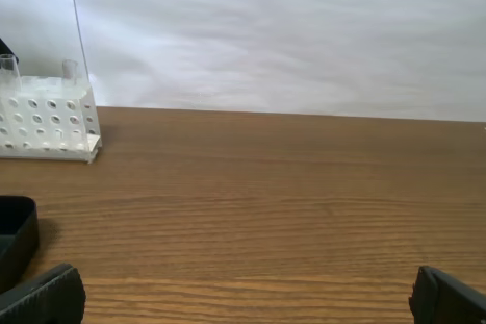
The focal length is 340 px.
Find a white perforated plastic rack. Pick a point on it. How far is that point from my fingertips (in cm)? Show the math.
Where the fingertips would meet: pixel (249, 282), depth ≈ 9.8 cm
White perforated plastic rack: pixel (5, 115), depth ≈ 40.4 cm
Forward = object depth - fingertip depth = 40.4 - 9.8 = 30.6 cm
Right of the fingertips ≈ -29.1 cm
Down from the fingertips ≈ -10.9 cm
Straight-line distance = √(forward² + right² + down²) = √(30.6² + (-29.1)² + (-10.9)²) = 43.6 cm
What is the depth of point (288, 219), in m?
0.38
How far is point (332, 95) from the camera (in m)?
0.62
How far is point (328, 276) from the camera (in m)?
0.32
